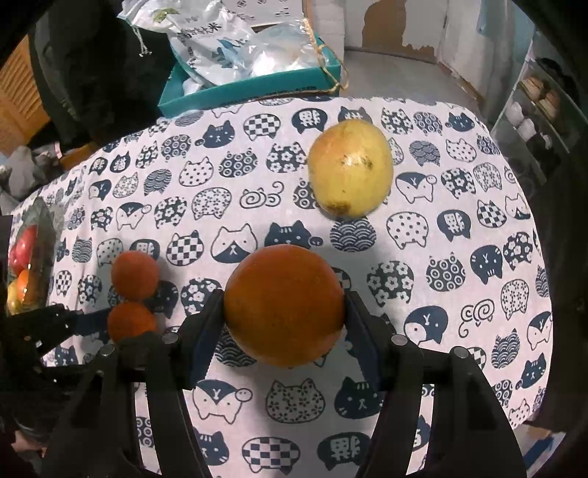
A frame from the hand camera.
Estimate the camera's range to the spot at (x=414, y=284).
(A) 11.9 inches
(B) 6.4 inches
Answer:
(B)
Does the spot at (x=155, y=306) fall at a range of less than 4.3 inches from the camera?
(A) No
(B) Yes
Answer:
(A)
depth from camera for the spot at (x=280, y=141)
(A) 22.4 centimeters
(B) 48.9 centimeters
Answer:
(A)
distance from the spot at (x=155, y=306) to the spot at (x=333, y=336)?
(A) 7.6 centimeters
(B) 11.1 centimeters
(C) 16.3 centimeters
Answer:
(C)
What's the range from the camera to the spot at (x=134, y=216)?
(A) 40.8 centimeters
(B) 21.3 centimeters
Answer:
(B)
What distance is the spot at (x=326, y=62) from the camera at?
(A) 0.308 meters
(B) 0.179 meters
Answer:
(A)
